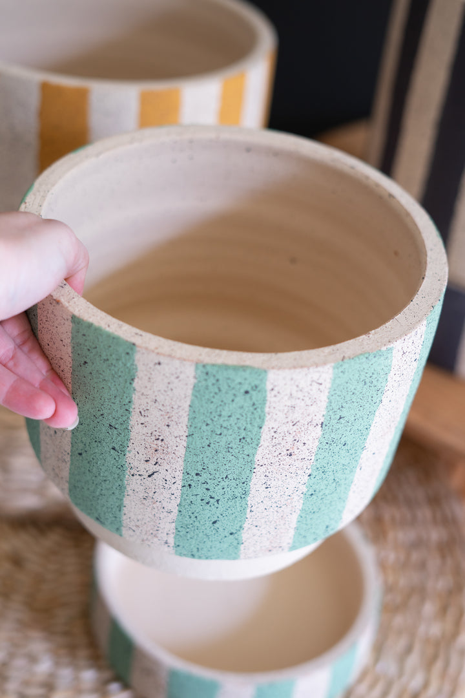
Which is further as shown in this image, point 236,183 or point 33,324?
point 236,183

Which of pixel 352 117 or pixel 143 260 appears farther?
pixel 352 117

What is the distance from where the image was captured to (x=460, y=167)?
721mm

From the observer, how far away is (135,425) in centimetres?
42

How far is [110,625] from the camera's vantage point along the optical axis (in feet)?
2.10

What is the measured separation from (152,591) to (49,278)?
39cm

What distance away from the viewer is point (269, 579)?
74 cm

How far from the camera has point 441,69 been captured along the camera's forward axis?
696 millimetres

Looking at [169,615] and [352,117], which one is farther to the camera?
[352,117]

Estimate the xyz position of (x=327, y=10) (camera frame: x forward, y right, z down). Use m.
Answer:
(1.07, 0.13, -0.46)

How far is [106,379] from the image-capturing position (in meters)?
0.41

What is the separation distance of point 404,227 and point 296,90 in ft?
2.38

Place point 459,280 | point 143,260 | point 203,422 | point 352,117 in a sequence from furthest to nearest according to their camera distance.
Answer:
point 352,117 → point 459,280 → point 143,260 → point 203,422

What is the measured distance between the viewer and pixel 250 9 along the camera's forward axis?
77cm

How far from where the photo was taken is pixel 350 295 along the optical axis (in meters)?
0.60

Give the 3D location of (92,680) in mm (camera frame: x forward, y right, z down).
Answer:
(654, -115, 273)

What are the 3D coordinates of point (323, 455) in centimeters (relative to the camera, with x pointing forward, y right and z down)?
(44, 5, 6)

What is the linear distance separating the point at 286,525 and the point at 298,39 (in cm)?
84

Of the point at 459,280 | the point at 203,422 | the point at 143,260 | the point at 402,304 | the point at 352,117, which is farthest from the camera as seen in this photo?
the point at 352,117

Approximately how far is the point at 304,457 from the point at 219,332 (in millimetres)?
269

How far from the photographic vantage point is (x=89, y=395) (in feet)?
1.40

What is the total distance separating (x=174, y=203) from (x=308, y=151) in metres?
0.11

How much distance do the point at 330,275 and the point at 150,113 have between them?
0.19 m
